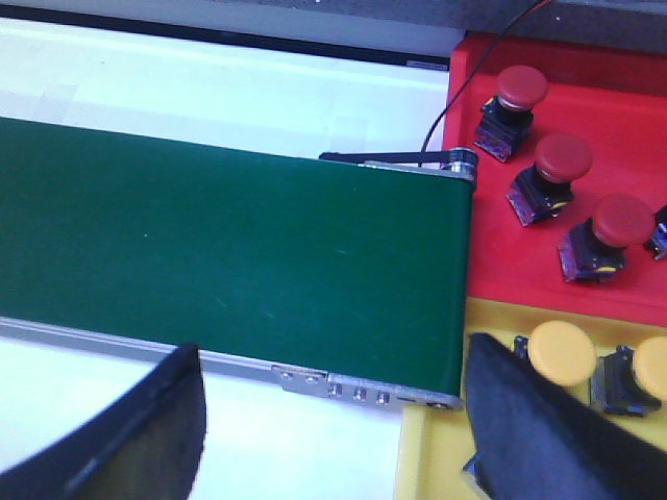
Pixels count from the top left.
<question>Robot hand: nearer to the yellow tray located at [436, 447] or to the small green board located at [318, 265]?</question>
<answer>The small green board.</answer>
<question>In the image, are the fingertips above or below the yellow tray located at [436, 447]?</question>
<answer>Above.</answer>
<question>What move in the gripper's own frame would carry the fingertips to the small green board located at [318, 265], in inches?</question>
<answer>0.5 inches to the left; 2.4 inches down; 8.2 inches forward.</answer>
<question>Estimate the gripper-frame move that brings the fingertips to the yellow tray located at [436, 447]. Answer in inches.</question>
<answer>2.6 inches to the right; 7.2 inches down; 7.0 inches forward.</answer>
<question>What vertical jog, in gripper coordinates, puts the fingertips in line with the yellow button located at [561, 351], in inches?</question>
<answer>3.7 inches down.</answer>
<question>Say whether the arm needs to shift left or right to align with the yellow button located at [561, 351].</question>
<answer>Right.</answer>
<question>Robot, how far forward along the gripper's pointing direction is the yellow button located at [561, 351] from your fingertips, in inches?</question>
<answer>~6.3 inches.</answer>
